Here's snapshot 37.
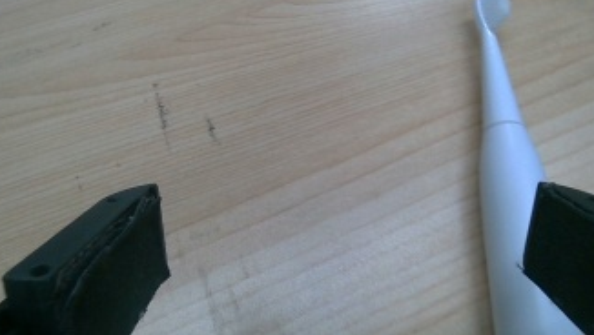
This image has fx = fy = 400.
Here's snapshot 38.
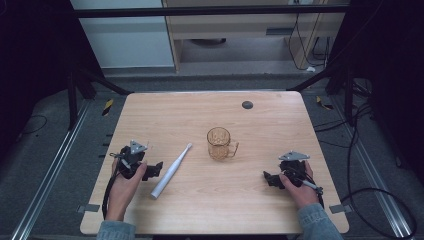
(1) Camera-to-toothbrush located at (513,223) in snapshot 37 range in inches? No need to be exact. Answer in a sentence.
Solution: It's about 5in away.
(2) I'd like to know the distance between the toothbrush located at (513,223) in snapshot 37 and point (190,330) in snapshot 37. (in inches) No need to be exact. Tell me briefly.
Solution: About 5in, straight-line.
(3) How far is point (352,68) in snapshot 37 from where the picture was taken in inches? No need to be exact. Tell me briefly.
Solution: Depth: 8in.
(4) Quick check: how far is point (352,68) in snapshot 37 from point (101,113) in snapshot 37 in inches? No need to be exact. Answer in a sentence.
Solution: I'd say 5in.
